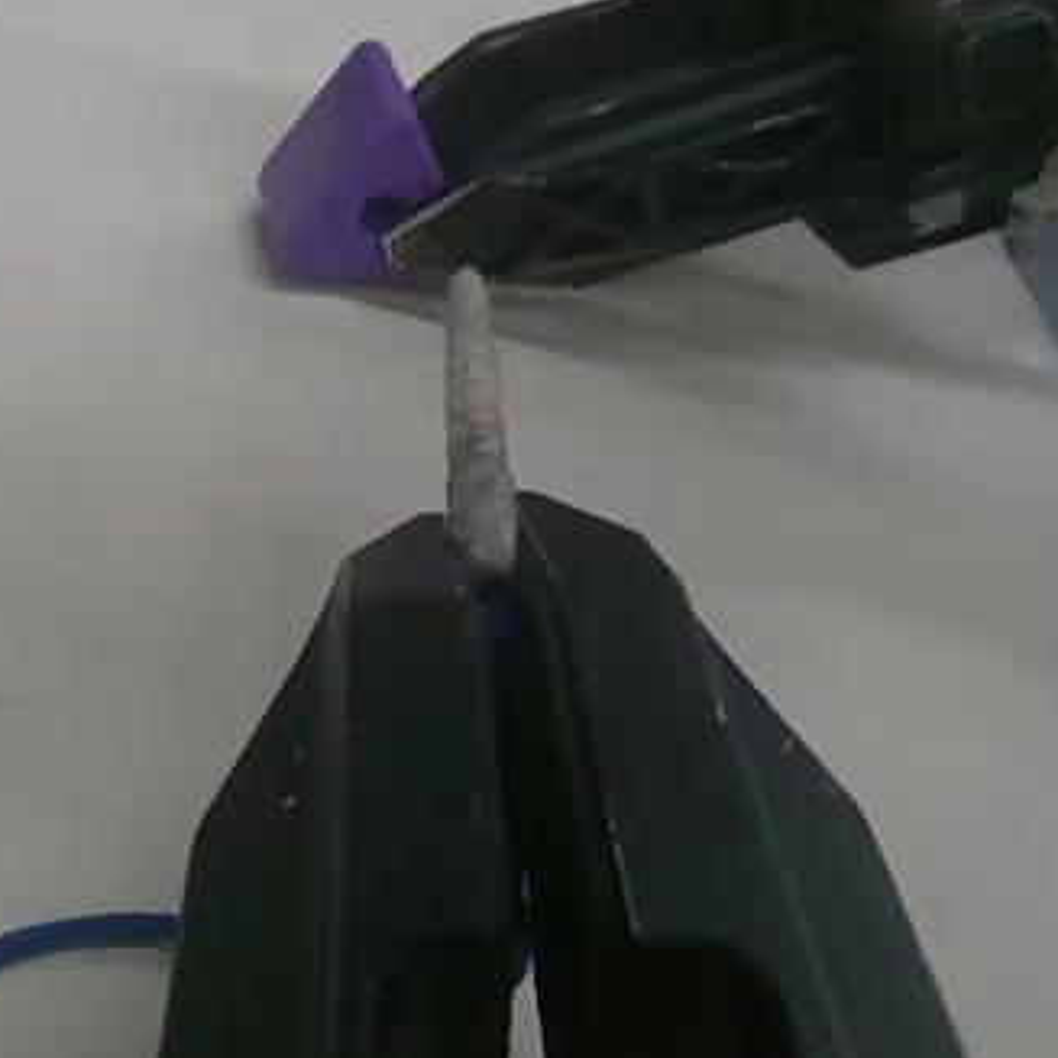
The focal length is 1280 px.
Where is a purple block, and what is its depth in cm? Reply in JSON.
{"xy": [341, 182], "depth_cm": 19.1}
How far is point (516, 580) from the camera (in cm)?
8.3
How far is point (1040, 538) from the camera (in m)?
0.185
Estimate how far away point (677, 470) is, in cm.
18.1
